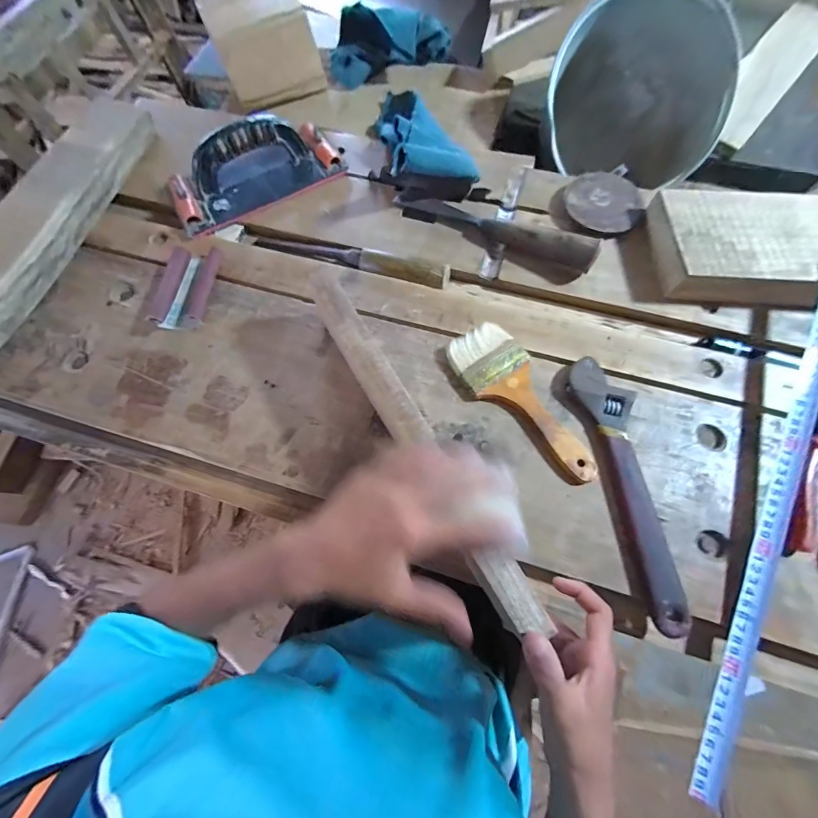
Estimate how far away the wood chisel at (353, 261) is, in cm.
44.3
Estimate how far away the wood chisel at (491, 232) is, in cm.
43.6
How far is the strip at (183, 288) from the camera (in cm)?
42.0
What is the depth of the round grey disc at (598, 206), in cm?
44.9
